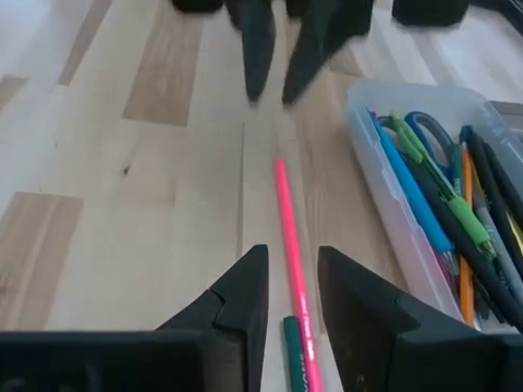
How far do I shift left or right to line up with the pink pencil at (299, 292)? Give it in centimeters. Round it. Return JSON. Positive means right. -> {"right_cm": 1}
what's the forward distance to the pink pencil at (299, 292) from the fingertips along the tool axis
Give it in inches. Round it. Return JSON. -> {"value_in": 3}
